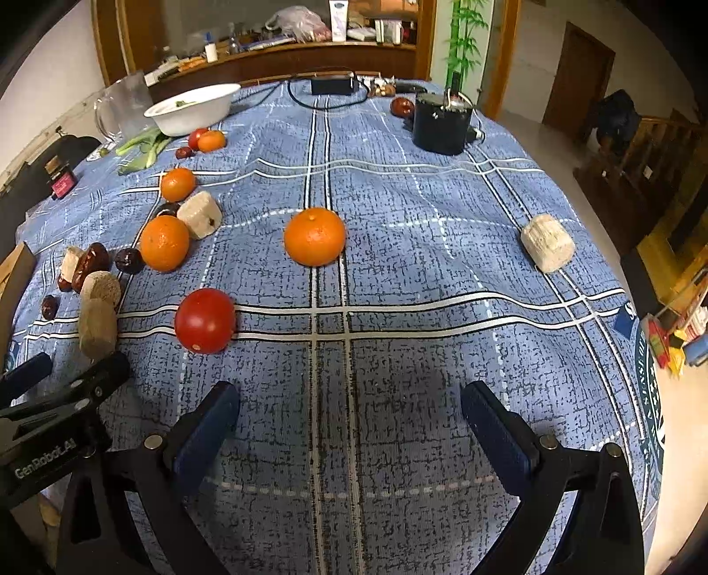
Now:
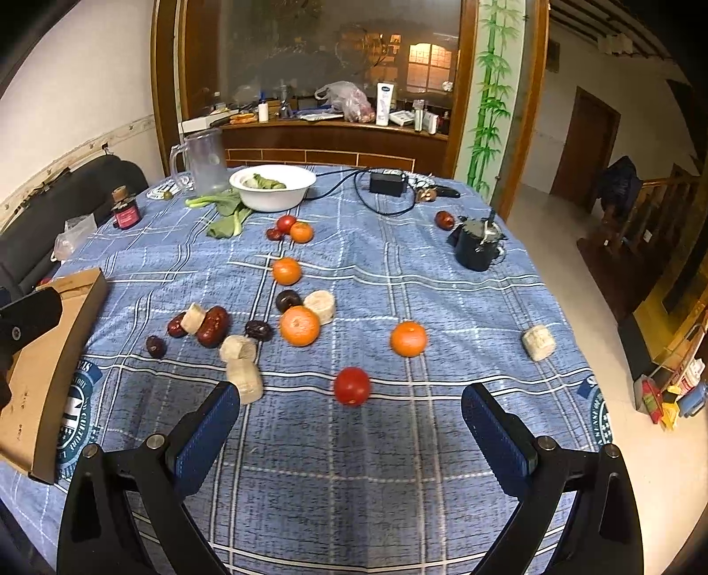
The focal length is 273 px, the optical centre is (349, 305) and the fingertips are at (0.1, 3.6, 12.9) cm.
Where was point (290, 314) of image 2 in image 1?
[149, 229]
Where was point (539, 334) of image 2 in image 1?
[547, 227]
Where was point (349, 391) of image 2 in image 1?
[194, 329]
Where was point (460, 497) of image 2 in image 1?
[398, 531]
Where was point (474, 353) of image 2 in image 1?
[433, 254]
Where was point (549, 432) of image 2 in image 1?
[579, 401]
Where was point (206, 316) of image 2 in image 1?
[81, 258]
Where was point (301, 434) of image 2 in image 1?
[141, 400]
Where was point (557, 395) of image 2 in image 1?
[585, 331]
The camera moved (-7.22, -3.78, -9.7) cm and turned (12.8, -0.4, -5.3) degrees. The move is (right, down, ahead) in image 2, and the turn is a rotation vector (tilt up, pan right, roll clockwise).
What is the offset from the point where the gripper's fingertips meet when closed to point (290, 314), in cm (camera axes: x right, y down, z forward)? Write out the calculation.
Same point in image 1: (149, 229)
Lens distortion: too large to triangulate
Depth ~ 24.1 cm
Right of the camera = (x - centre x) * depth / focal length = (290 - 349) * 24.1 / 273 = -5.2 cm
Down from the camera = (y - centre y) * depth / focal length = (314 - 305) * 24.1 / 273 = 0.8 cm
Offset = (right, down, depth) - fingertips = (-5.2, 0.8, 24.1) - (0.1, 3.6, 12.9) = (-5.3, -2.8, 11.2) cm
Between the fingers? no
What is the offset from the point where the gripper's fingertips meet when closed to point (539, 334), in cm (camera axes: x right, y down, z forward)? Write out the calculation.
Same point in image 1: (547, 227)
Lens distortion: too large to triangulate
Depth ~ 23.7 cm
Right of the camera ~ 20.2 cm
Down from the camera ~ 3.1 cm
Offset = (right, down, depth) - fingertips = (20.2, 3.1, 23.7) - (0.1, 3.6, 12.9) = (20.1, -0.5, 10.8) cm
Between the fingers? no
